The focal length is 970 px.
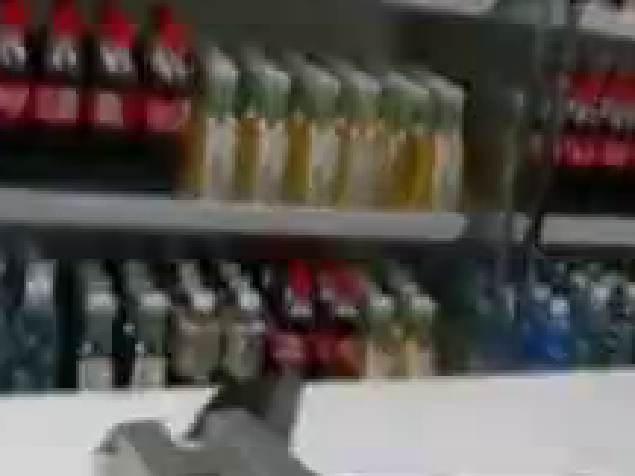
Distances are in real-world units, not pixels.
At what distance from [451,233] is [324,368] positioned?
0.290 meters

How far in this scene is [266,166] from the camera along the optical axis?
4.662ft

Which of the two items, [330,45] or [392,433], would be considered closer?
[392,433]

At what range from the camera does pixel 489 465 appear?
0.622 metres

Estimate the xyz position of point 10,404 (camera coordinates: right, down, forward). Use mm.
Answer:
(-184, 99, 626)

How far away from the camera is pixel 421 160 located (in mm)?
1517

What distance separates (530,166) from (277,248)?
454mm

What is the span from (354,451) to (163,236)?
1063mm

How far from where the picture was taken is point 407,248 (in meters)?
1.731

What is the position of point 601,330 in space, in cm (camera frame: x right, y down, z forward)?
(50.7, 16.4, 170.0)

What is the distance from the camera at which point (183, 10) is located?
5.455 ft

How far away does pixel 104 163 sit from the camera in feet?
4.558

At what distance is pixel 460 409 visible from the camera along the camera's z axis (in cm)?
69.8

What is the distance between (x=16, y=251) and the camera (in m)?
1.500

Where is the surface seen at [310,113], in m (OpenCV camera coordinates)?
(-0.007, -0.186, 1.434)

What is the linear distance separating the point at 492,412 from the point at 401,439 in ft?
0.294

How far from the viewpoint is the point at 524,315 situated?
152.6 centimetres

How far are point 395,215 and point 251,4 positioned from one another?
490mm

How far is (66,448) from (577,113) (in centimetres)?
120.7
